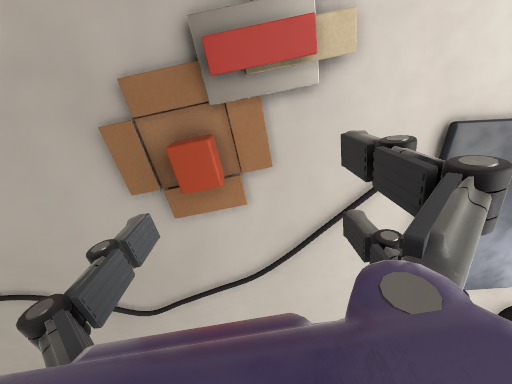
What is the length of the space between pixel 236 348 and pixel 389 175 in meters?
0.086

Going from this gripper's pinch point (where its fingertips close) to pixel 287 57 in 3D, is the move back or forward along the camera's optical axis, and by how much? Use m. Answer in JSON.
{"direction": "forward", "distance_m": 0.108}

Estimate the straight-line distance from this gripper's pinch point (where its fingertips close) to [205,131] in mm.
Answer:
204

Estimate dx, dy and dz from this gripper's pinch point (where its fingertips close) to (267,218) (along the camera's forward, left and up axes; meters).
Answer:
(0.237, -0.027, -0.037)

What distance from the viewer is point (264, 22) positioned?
256mm

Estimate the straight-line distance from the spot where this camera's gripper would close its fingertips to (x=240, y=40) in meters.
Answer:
0.208

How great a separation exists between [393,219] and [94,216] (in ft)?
1.731

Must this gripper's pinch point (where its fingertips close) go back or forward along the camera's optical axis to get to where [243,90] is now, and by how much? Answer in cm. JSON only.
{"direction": "forward", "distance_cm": 13.9}

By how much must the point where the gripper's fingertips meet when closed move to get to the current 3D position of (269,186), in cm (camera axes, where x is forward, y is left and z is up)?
(21.2, -2.9, 2.0)

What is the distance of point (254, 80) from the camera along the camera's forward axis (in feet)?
0.922

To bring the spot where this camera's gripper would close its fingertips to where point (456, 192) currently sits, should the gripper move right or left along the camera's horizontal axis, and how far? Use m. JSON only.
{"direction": "right", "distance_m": 0.056}

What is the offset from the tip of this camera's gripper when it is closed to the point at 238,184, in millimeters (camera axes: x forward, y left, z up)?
(198, 22, 22)

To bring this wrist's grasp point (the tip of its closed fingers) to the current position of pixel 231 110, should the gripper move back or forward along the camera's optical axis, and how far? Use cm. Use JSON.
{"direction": "forward", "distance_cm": 15.2}

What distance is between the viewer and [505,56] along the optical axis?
0.293m

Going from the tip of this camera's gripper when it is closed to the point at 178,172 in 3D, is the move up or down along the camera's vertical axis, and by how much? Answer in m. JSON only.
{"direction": "up", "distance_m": 0.037}

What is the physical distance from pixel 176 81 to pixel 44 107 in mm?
187

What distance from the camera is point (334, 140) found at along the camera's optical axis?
13.02 inches

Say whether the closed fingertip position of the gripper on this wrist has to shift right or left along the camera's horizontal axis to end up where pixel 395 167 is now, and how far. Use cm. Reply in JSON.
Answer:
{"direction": "right", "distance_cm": 5.9}

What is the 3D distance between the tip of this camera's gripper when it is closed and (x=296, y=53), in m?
0.210

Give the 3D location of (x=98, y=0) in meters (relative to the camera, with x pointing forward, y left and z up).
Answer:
(0.250, 0.182, 0.222)
